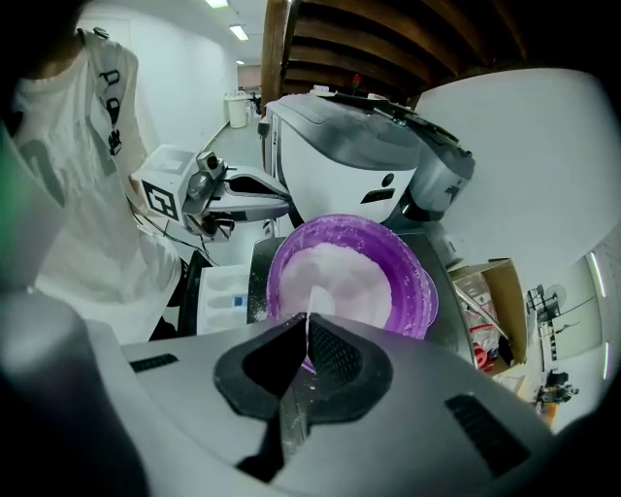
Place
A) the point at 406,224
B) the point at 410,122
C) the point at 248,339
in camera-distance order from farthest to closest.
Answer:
1. the point at 406,224
2. the point at 410,122
3. the point at 248,339

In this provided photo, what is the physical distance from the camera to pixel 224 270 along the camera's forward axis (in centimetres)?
33.3

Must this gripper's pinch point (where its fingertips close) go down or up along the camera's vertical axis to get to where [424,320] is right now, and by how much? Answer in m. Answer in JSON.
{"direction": "down", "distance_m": 0.027}

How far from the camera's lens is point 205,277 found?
0.31 metres

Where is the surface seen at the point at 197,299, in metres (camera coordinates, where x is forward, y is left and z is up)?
(0.279, 0.259, -0.132)

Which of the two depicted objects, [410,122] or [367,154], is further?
[410,122]

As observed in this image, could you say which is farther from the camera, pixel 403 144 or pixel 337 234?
pixel 403 144

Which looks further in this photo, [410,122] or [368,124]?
[410,122]

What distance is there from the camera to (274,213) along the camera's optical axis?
18.0cm

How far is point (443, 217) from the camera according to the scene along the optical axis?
92.4 cm

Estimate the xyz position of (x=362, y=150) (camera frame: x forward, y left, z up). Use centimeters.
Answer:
(32.2, -13.4, 23.1)

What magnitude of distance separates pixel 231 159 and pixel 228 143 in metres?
0.81

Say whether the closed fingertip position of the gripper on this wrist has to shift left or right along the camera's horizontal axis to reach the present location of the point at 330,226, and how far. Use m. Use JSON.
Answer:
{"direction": "right", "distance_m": 0.033}

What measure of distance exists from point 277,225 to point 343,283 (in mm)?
681

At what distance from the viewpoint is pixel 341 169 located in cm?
35.6

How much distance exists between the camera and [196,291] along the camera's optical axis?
0.28 metres

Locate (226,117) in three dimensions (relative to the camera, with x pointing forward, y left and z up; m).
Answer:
(2.770, 2.119, 3.196)

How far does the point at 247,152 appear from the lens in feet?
7.06

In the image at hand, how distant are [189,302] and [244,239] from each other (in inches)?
43.16

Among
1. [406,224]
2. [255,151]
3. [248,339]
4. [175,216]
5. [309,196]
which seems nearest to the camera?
[248,339]

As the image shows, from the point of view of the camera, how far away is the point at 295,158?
41.7 cm

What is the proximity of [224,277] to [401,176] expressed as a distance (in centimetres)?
61.4

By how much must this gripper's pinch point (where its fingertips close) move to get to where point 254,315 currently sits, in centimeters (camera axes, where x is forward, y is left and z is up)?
(13.3, 9.2, -8.0)

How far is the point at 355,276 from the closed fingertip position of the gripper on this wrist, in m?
0.12

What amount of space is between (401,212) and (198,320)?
115.7cm

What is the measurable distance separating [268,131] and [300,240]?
2.120ft

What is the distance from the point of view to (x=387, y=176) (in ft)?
1.32
